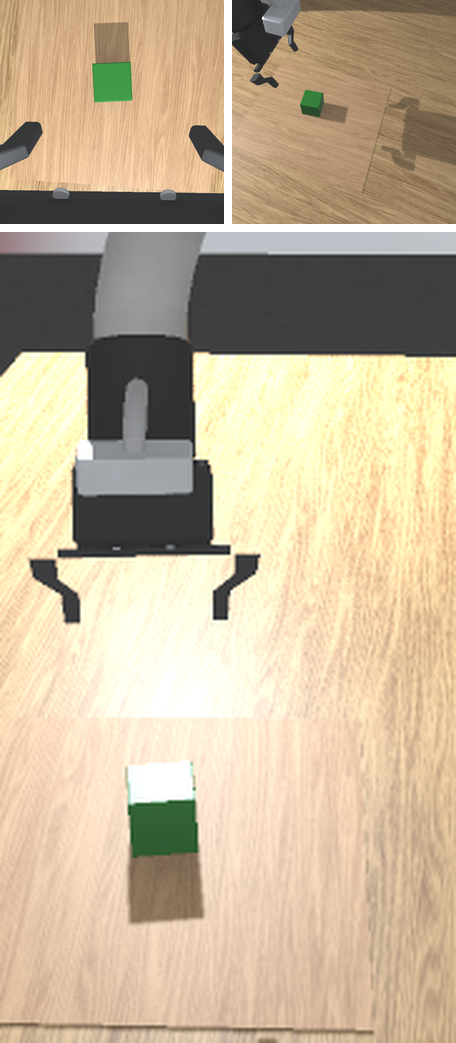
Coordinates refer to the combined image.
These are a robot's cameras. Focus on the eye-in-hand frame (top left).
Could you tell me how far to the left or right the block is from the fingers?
Left 0.6cm
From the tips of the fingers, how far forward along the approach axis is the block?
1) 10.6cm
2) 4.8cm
1
